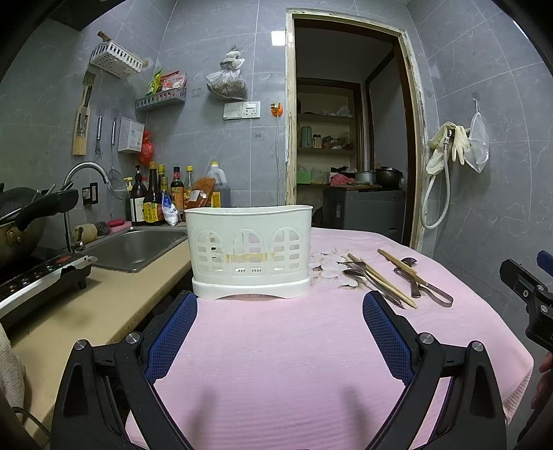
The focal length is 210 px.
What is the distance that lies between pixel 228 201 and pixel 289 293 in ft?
2.251

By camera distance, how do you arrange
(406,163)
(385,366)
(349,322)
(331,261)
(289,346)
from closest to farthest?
(385,366) < (289,346) < (349,322) < (331,261) < (406,163)

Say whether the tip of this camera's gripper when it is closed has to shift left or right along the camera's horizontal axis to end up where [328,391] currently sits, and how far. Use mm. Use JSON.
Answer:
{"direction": "right", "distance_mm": 43}

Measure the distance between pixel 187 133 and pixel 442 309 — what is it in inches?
43.77

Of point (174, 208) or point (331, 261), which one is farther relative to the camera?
point (174, 208)

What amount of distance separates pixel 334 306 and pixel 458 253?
93.5cm

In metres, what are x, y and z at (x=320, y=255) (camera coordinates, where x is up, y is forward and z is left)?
(-0.049, 0.469, -0.097)

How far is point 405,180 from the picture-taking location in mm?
1273

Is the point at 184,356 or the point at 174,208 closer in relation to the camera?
the point at 184,356

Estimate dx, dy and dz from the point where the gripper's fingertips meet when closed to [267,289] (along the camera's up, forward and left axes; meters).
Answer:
(-0.043, 0.160, 0.014)

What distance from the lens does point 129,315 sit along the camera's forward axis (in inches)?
8.59

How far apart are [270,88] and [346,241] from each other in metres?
0.776

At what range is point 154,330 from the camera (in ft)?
0.231

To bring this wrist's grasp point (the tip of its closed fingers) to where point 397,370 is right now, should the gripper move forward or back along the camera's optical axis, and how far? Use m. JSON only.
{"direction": "back", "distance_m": 0.069}

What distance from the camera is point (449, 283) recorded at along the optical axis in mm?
295

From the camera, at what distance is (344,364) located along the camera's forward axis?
0.167 metres

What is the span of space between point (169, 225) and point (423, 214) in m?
1.144

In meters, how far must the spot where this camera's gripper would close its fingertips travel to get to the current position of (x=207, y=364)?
0.115

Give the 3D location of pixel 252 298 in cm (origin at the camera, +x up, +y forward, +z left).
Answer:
(-9.3, 29.5, 3.7)

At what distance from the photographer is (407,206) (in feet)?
3.446

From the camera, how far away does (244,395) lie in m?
0.133

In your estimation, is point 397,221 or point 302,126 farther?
point 302,126

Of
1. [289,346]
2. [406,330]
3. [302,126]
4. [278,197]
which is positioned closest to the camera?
[406,330]

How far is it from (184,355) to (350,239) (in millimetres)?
543

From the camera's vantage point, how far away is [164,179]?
0.838 m

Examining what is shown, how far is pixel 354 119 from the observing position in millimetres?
1948

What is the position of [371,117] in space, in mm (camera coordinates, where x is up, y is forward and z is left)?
(1182, 1773, -958)
